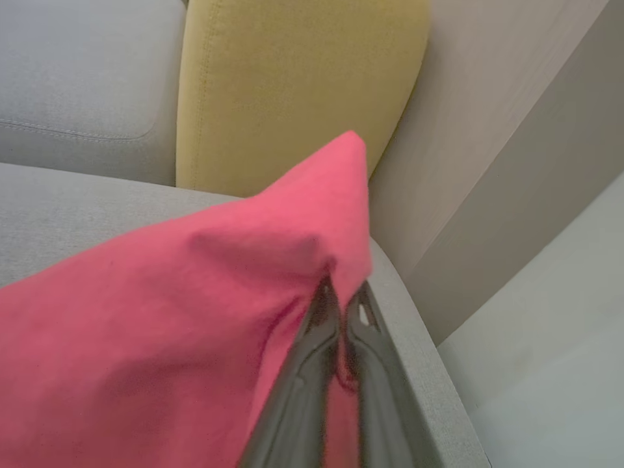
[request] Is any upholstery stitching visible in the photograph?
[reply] Yes, a line of stitching is visible on the grey upholstery.
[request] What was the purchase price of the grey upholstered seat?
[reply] The photograph cannot show that.
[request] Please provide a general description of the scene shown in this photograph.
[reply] A pinkish-red cloth is held up at one point by dark gripper fingers that enter from the bottom of the view. Behind it is a grey upholstered seat with a yellow cushion or backrest, beside pale surfaces on the right.
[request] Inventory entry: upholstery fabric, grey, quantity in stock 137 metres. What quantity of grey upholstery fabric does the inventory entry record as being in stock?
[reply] The inventory entry records 137 metres in stock.
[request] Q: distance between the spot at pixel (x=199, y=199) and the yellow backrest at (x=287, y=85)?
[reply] approx. 18.0 centimeters
